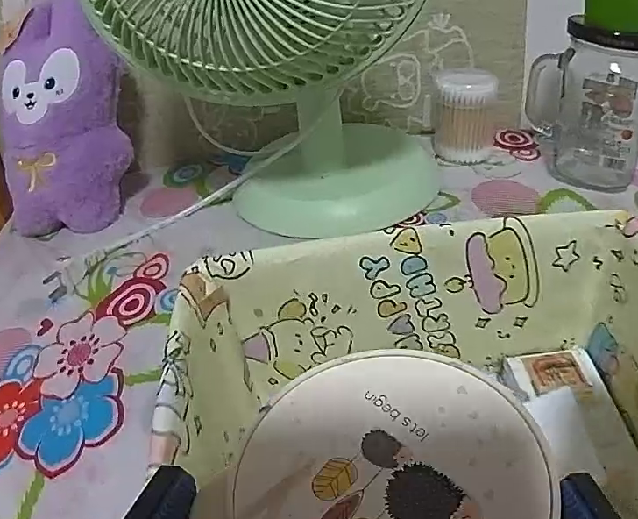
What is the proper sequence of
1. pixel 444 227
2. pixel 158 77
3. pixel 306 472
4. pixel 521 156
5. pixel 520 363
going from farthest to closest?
pixel 521 156 → pixel 158 77 → pixel 520 363 → pixel 444 227 → pixel 306 472

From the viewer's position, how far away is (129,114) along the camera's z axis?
512 mm

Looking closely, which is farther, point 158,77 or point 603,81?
point 603,81

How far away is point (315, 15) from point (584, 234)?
17.8 cm

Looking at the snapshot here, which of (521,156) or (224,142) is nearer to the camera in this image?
(521,156)

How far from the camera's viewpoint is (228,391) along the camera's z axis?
0.702 ft

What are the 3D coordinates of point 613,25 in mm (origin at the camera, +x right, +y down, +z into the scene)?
(215, -186, 339)

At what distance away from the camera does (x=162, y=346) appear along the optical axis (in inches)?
12.70

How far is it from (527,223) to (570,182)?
0.250 metres

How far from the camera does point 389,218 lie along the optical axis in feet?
1.311

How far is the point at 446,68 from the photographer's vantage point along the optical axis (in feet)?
1.643

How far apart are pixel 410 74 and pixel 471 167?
0.392ft

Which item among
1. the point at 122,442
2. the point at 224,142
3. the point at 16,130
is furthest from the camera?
the point at 224,142

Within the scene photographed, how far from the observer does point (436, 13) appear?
18.44 inches

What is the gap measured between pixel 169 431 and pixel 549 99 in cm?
43.5

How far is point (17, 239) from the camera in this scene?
0.474m

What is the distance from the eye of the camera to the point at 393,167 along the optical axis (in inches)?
16.91

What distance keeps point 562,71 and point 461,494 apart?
389 mm

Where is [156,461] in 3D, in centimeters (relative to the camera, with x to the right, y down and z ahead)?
(-4.7, 5.5, 13.9)

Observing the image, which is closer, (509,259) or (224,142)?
(509,259)

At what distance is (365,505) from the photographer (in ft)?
0.340

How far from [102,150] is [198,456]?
0.350m

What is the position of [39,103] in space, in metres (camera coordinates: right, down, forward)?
(-0.241, -0.140, 0.409)
